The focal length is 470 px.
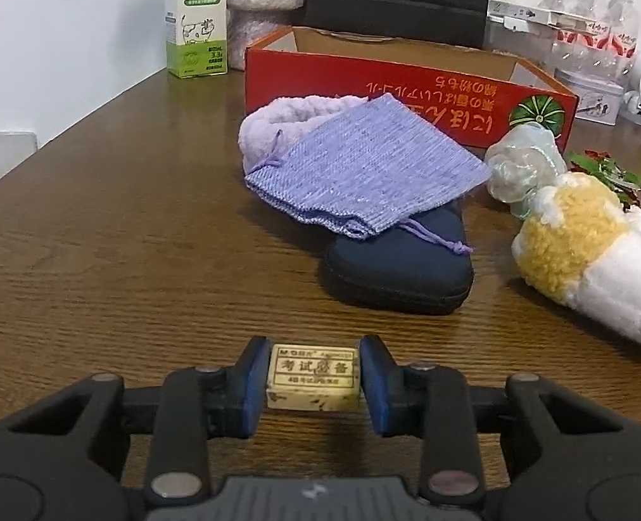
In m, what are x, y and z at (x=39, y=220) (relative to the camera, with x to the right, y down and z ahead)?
(-0.184, -0.024, 0.270)

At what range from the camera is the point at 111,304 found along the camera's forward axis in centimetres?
21.3

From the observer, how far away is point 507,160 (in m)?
0.30

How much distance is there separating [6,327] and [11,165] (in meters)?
0.89

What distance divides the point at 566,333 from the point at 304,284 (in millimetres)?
138

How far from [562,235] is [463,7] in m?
0.49

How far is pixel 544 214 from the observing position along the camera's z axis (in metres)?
0.22

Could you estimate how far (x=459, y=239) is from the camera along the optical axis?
0.775 feet

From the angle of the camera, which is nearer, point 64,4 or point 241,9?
point 241,9

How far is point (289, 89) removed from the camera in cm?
42.3

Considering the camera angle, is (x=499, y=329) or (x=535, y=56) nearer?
(x=499, y=329)

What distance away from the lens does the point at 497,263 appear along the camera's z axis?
26.5 cm

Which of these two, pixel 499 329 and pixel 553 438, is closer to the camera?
pixel 553 438

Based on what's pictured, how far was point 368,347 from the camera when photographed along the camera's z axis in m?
0.13

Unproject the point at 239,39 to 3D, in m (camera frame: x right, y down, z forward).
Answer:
(-0.116, -0.316, 0.621)

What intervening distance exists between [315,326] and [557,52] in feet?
2.19

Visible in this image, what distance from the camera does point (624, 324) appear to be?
0.20m
